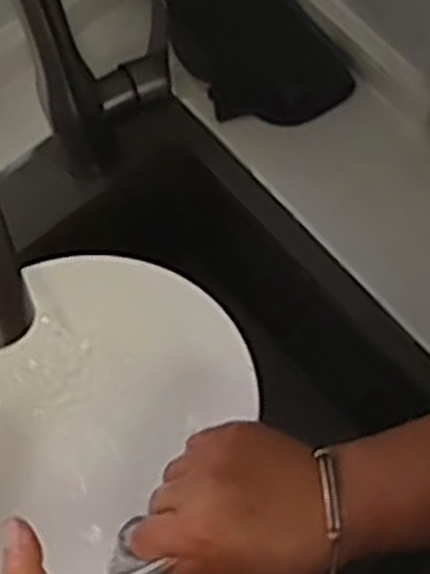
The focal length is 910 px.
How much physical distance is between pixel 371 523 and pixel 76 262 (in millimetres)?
243

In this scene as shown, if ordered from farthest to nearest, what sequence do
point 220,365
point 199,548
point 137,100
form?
point 137,100, point 220,365, point 199,548

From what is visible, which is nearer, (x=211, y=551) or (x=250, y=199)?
(x=211, y=551)

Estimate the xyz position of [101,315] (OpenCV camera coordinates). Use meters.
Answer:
(-0.073, 0.018, 0.594)

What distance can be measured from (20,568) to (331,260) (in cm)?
33.1

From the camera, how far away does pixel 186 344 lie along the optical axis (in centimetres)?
58.5

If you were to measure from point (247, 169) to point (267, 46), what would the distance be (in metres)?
0.096

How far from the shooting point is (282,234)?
2.263 ft

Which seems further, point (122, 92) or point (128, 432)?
point (122, 92)

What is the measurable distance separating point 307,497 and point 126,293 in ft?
0.626

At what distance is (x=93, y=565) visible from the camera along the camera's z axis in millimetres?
568

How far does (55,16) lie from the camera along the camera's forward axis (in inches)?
21.71

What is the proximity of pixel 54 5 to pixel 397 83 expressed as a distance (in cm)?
28.2

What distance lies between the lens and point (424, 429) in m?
0.459

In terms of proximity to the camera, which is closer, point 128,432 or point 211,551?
point 211,551

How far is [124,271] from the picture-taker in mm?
574

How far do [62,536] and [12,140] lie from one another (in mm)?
299

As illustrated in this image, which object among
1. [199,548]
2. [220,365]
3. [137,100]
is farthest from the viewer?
[137,100]

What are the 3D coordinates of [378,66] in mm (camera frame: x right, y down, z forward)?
(126, -171, 691)

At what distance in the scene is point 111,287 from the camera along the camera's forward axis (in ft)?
1.904

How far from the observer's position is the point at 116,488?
1.930 ft

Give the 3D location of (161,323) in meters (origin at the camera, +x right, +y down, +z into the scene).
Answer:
(-0.034, 0.023, 0.584)

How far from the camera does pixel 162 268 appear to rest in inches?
22.34
